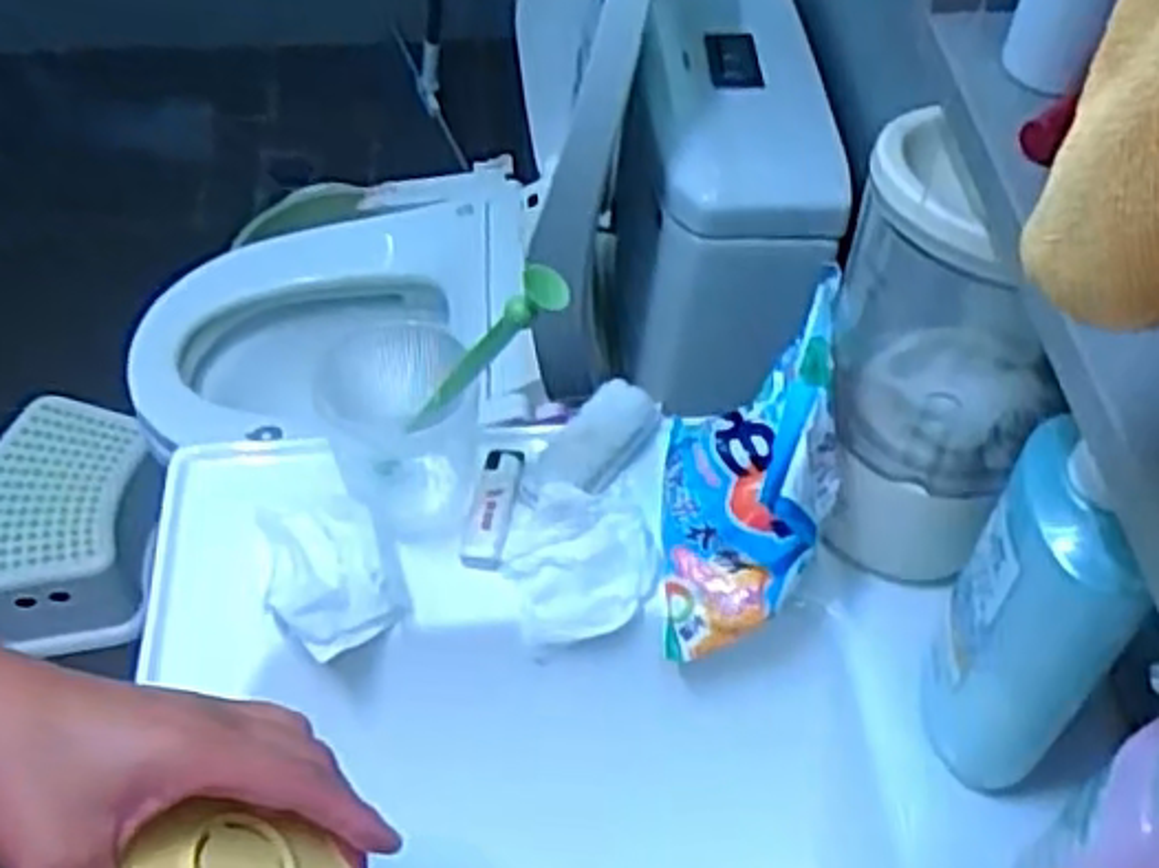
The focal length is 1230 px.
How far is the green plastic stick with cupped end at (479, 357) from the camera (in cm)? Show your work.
Endpoints: (541, 264), (413, 431)
Actual span ≈ 10.5 cm
Span in the image = √((541 - 413)² + (431 - 264)²) = 210 px
Depth = focal length · actual span / span in the image = 1230 · 10.5 / 210 = 61.5 cm
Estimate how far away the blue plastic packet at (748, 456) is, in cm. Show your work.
Endpoints: (835, 270), (671, 659)
Actual span ≈ 22.0 cm
Span in the image = √((835 - 671)² + (659 - 270)²) = 422 px
Depth = focal length · actual span / span in the image = 1230 · 22.0 / 422 = 64.1 cm
